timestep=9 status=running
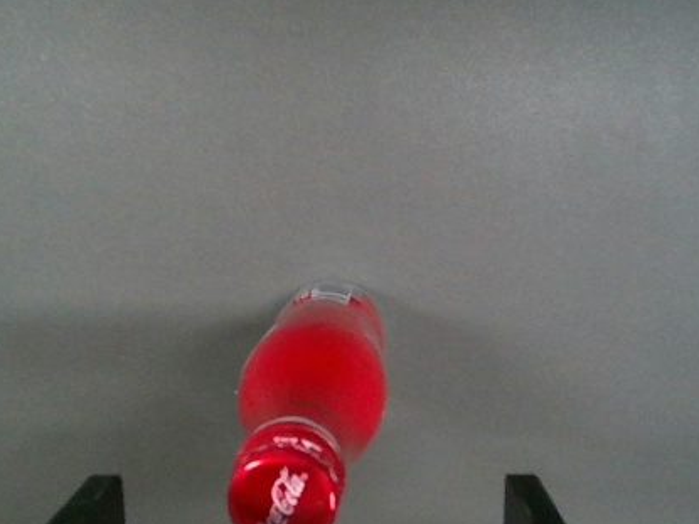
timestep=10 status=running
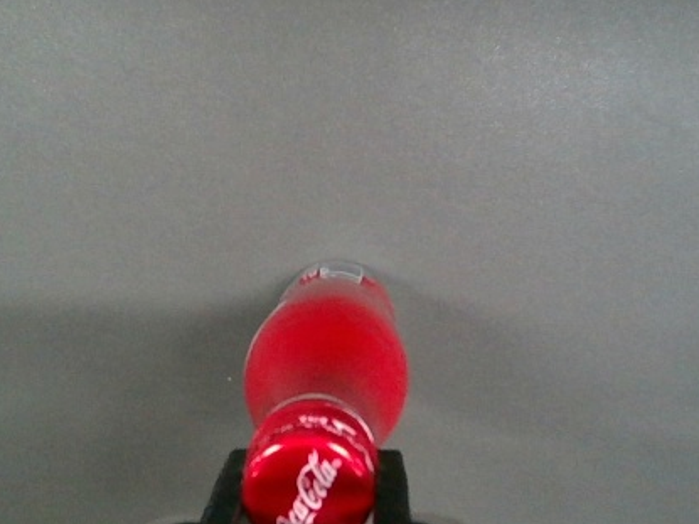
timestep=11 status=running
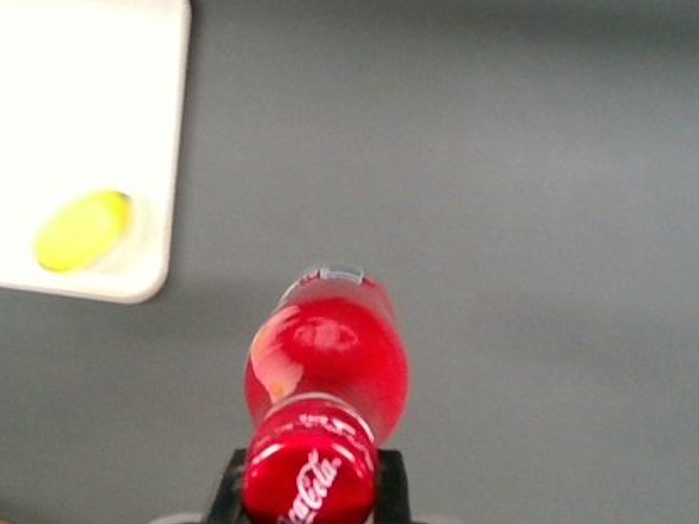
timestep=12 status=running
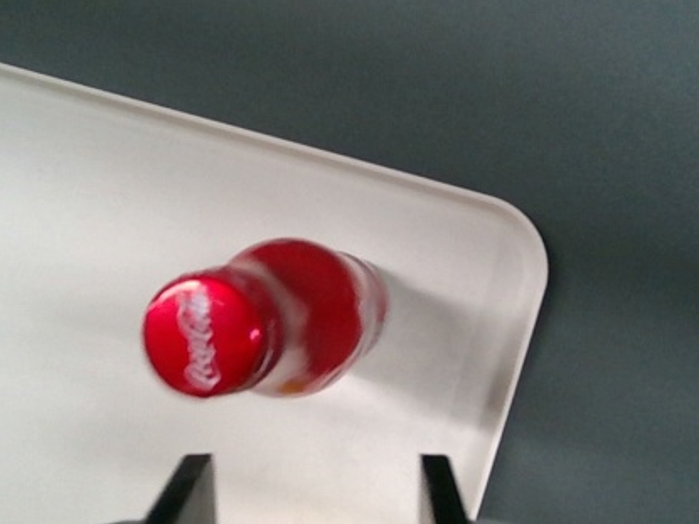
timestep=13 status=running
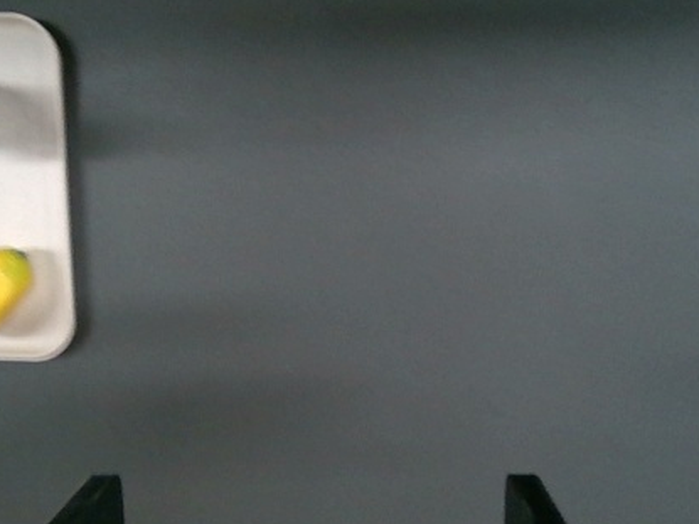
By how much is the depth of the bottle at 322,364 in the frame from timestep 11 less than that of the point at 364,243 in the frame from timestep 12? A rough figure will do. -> 148 millimetres
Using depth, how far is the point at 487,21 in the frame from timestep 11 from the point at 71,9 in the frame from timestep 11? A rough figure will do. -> 326 millimetres
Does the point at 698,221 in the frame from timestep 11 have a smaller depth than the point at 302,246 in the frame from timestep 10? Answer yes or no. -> no
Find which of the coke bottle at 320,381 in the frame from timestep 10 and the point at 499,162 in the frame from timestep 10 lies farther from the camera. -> the point at 499,162 in the frame from timestep 10
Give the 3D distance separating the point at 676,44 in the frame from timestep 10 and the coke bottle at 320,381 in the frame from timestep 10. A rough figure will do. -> 245 millimetres
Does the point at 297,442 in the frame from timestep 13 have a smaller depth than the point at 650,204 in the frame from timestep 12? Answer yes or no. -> no
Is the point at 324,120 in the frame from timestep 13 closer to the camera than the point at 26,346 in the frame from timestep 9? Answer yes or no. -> no
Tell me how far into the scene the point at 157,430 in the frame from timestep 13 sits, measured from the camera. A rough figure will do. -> 535 millimetres
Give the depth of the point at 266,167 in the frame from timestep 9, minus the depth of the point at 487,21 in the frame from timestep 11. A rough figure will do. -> -184 millimetres
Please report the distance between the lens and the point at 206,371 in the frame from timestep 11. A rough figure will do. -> 554 millimetres
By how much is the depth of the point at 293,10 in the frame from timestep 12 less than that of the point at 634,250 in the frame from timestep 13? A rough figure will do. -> 180 millimetres
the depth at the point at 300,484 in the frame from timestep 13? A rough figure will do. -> 541 millimetres
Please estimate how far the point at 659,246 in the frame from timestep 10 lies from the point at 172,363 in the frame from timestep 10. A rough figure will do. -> 240 millimetres
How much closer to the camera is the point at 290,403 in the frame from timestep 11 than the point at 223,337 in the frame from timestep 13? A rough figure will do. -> 383 millimetres
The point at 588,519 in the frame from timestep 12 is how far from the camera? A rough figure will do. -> 302 millimetres
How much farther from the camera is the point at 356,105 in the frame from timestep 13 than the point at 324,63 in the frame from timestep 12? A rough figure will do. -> 168 millimetres
